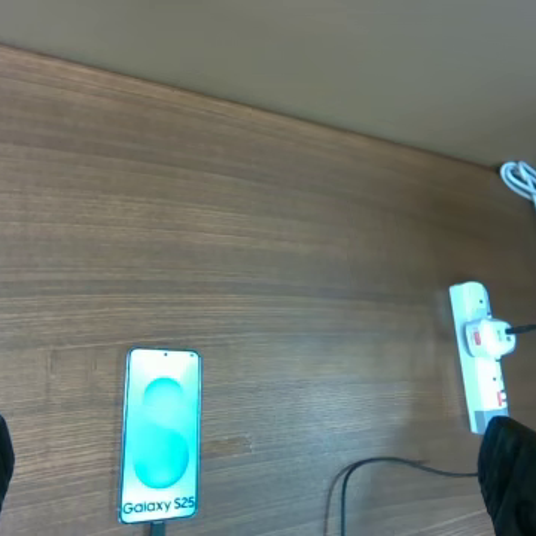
Operator: What's the sideways correction so the jaws line up with the phone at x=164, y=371?
1) 8 cm left
2) 8 cm right
Robot: 1
